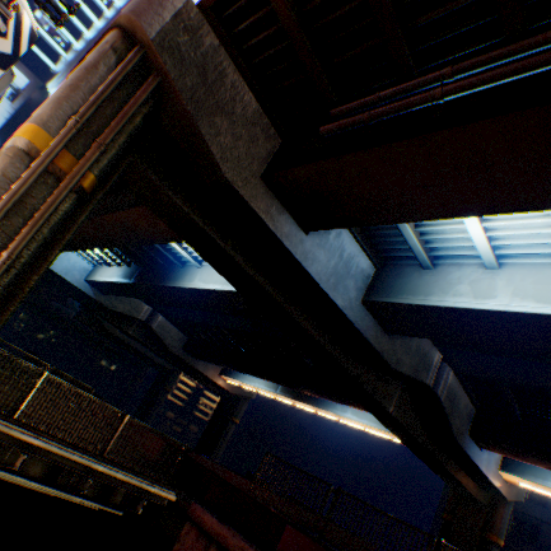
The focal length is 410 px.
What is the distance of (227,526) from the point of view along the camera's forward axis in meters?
10.1

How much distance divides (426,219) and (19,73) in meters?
47.3

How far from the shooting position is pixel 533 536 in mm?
32622

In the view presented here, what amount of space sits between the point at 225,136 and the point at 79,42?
46606 millimetres

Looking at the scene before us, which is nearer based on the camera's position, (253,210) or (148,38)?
(148,38)

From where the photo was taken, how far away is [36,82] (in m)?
41.9

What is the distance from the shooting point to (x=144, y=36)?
8128mm

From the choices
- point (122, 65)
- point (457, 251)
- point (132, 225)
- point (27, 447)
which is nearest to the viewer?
point (122, 65)

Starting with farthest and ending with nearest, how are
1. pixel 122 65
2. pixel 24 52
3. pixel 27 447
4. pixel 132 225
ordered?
pixel 24 52, pixel 132 225, pixel 27 447, pixel 122 65

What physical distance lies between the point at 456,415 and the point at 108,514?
14969 millimetres

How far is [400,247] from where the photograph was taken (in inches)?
497

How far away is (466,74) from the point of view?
719 centimetres

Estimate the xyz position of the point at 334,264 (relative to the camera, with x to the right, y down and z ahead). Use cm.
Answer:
(170, -31, 1222)

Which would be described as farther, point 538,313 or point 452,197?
point 538,313

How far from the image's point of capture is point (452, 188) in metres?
7.93

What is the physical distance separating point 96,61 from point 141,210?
770 cm

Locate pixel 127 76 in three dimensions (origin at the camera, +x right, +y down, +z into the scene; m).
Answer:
(-3.00, -3.99, 8.33)

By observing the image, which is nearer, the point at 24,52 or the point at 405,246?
the point at 405,246

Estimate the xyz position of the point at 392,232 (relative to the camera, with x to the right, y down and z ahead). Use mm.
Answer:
(3365, -1222, 12183)

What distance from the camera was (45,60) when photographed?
42535 millimetres

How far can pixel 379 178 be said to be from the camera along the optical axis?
8.53 meters

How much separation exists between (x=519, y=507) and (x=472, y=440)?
2044 centimetres

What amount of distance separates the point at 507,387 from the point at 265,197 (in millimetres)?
14013
